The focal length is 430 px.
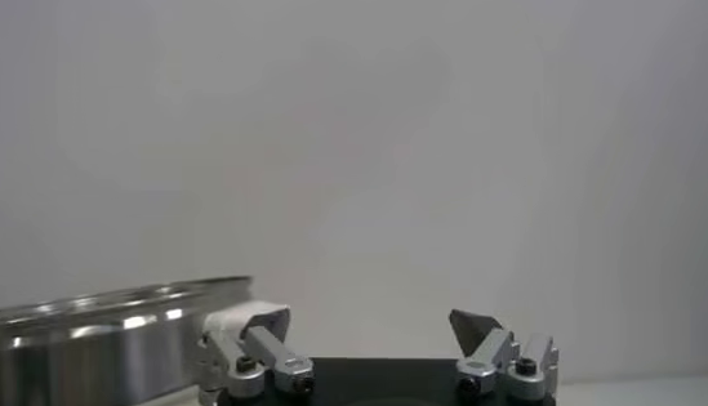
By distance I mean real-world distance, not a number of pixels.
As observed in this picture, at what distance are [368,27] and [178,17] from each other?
0.939 feet

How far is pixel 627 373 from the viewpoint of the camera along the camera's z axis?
57.1 centimetres

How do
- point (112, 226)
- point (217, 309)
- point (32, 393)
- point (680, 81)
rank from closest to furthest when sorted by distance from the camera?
1. point (32, 393)
2. point (217, 309)
3. point (680, 81)
4. point (112, 226)

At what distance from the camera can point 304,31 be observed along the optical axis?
25.09 inches

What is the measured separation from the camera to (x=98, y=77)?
65.9 centimetres

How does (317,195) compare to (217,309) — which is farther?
(317,195)

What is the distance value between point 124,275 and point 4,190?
9.64 inches

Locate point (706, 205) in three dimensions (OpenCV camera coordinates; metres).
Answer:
(0.458, 0.004, 0.555)

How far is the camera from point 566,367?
1.929 feet

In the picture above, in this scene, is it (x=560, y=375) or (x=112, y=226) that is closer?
(x=560, y=375)

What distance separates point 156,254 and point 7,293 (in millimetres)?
282

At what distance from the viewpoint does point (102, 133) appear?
65.9cm

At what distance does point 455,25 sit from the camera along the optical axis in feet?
2.035

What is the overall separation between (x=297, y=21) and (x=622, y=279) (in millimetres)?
584

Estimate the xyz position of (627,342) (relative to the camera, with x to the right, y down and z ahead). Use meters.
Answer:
(0.371, 0.189, 0.571)

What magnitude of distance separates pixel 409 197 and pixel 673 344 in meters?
0.403

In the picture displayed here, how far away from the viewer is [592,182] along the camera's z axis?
584 millimetres

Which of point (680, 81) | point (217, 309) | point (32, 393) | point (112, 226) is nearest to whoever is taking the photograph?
point (32, 393)

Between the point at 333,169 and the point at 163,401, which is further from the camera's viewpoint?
the point at 333,169

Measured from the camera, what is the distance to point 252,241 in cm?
66.1

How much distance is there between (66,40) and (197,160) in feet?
0.808

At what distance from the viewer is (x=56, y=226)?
0.676 metres

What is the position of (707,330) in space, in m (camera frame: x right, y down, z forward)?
(0.463, 0.167, 0.552)
